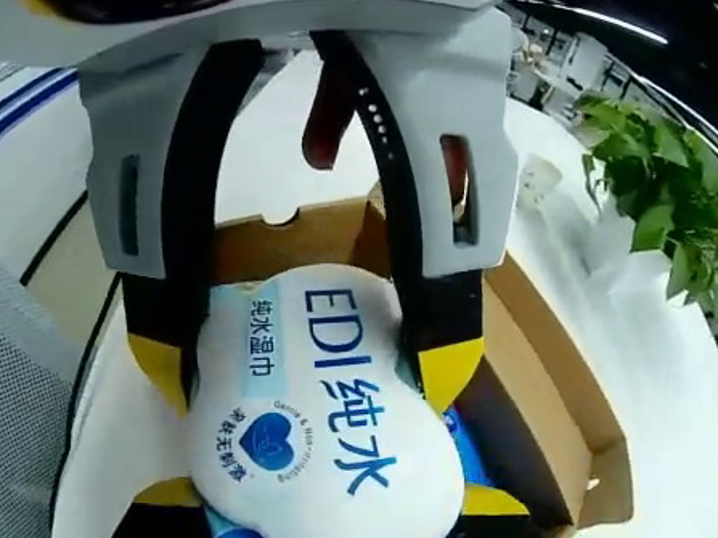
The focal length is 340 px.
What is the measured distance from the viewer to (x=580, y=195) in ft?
2.280

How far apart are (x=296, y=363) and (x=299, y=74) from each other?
3.209 ft

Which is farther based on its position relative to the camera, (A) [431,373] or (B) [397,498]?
(A) [431,373]

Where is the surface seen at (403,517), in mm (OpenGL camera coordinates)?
(12, -56, -62)

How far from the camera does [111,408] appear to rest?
19.8 centimetres

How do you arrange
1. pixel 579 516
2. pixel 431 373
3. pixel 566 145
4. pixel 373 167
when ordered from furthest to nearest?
pixel 566 145 > pixel 373 167 > pixel 579 516 > pixel 431 373

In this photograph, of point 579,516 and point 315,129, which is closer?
point 315,129

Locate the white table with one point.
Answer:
(675, 506)

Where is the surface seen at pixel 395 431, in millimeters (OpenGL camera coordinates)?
(10, -41, -79)

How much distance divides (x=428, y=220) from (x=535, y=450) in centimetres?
17.4

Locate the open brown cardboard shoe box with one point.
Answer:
(551,410)

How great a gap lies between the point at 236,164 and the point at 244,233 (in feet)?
0.850

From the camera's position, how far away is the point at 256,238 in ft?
0.832

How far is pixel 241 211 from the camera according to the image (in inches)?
15.04

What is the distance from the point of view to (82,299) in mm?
1116

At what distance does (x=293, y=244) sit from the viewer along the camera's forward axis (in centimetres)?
27.8

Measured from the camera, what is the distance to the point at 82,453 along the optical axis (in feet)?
0.545

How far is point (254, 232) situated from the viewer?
0.817 feet
